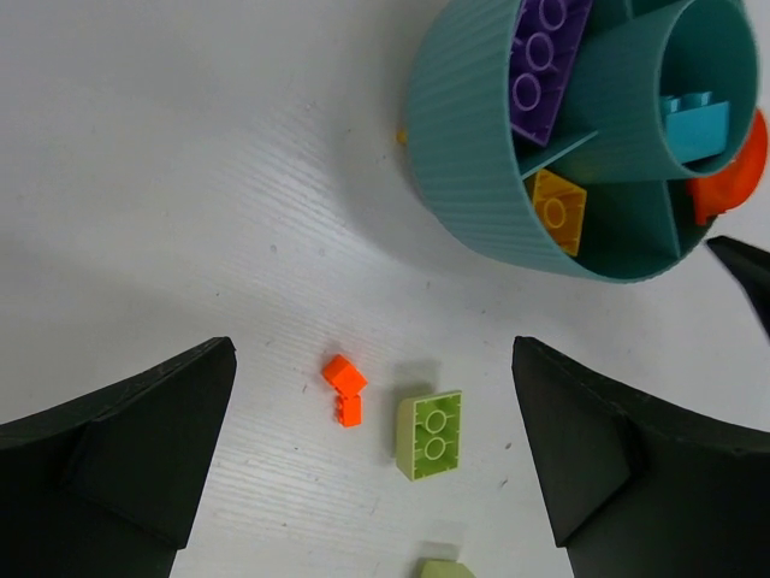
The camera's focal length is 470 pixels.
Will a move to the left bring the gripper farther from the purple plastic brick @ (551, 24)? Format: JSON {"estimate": true}
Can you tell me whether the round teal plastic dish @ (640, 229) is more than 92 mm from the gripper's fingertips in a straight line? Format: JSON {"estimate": true}
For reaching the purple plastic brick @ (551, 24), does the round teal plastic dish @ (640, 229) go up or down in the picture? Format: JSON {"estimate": "up"}
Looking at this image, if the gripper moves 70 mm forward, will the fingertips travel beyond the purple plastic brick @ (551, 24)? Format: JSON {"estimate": false}
